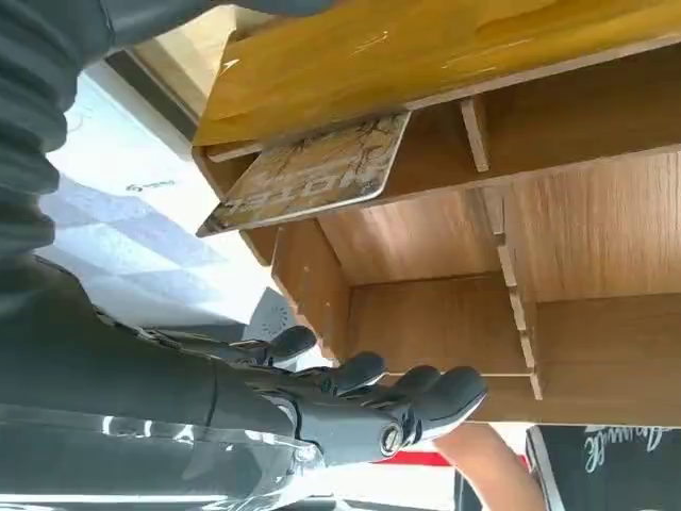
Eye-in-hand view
Checking: how far is the surface at (543, 408) from my camera right now in cm? Number only.
Answer: 20.4
Checking: how far is the surface at (626, 373) from my camera right now in cm? Number only.
Answer: 19.6
Checking: how far is the surface at (476, 447) from my camera right now in cm? Number only.
Answer: 73.8
Checking: how far is the surface at (119, 174) from my camera right now in cm? Number only.
Answer: 25.8
Checking: how far is the surface at (428, 342) from my camera right now in cm? Number only.
Answer: 22.7
Checking: how far is the surface at (517, 472) from my camera right now in cm? Number only.
Answer: 73.5
